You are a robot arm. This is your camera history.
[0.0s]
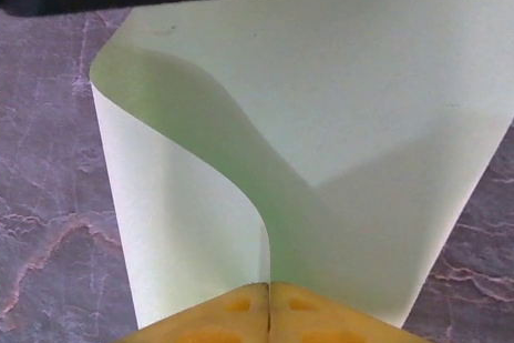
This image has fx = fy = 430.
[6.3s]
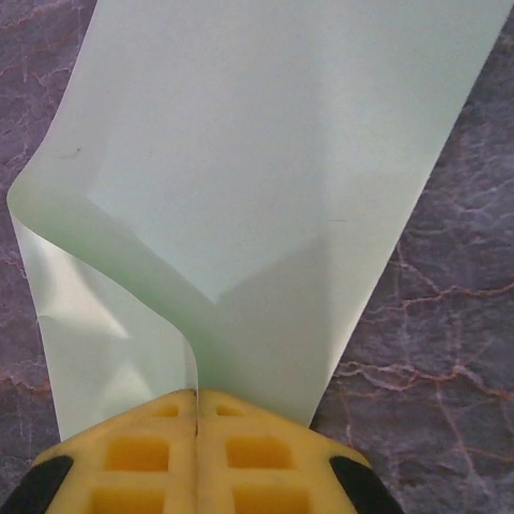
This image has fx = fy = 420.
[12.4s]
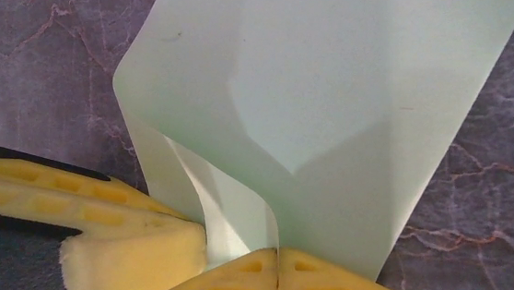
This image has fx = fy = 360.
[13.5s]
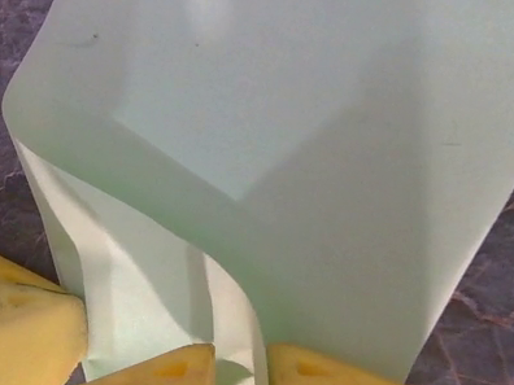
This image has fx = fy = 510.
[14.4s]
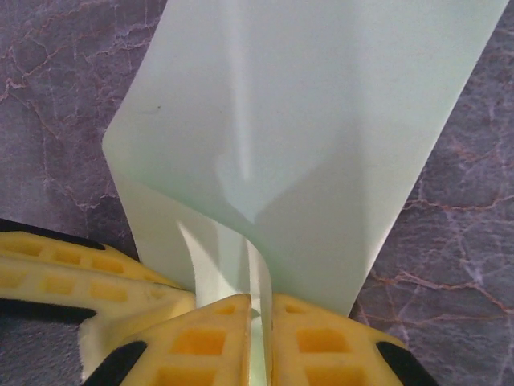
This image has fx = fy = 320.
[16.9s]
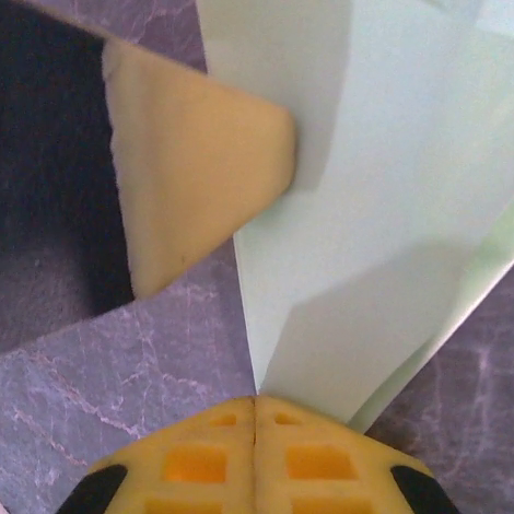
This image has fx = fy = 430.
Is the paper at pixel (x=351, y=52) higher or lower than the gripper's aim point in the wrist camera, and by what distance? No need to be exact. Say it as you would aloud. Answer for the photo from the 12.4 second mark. Two inches up
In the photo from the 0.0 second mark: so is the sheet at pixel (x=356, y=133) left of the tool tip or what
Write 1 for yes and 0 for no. 0
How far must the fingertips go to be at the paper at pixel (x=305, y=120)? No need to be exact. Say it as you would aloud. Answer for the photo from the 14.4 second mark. Two inches
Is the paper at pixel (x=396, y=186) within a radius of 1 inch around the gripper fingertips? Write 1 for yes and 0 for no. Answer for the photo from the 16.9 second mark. 0
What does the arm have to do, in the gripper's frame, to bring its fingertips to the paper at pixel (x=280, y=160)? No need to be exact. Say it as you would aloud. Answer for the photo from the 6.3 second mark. One inch right, then two inches up, then one inch forward
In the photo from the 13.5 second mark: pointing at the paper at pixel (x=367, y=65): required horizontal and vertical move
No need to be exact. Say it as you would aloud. One inch right, then two inches up
